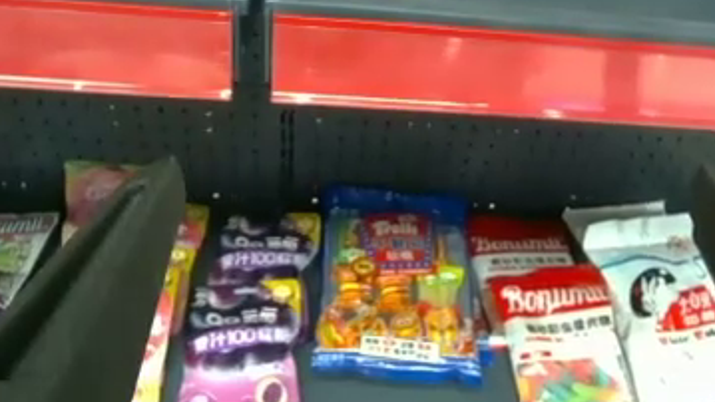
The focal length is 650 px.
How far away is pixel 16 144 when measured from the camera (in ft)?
2.40

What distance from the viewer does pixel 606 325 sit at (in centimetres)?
64.7

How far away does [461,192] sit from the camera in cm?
78.5

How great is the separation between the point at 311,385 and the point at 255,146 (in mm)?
269

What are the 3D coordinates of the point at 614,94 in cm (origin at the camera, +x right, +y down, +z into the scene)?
(12.5, -5.2, 31.6)

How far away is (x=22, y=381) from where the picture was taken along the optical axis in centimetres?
7.8

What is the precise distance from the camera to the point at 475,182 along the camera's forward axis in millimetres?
777

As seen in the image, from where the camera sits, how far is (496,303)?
66.6 centimetres

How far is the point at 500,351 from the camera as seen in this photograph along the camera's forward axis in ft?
2.15

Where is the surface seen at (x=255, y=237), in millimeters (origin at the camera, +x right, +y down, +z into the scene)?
(-110, 41, 727)

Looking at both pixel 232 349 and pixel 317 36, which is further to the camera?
pixel 232 349

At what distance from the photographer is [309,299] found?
2.251 ft

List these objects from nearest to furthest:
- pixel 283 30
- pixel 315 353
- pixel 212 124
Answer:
1. pixel 283 30
2. pixel 315 353
3. pixel 212 124

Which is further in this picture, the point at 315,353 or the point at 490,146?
the point at 490,146

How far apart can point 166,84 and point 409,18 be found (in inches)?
4.54

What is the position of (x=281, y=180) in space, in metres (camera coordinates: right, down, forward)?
(-0.085, -0.023, 0.761)

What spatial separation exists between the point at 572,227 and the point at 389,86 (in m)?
0.51

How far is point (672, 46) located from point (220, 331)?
0.48 meters

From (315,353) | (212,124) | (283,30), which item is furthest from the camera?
(212,124)

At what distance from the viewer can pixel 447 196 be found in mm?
779

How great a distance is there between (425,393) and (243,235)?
26.1 cm

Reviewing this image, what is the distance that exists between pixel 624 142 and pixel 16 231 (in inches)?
26.89

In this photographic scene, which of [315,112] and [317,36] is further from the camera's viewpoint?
[315,112]
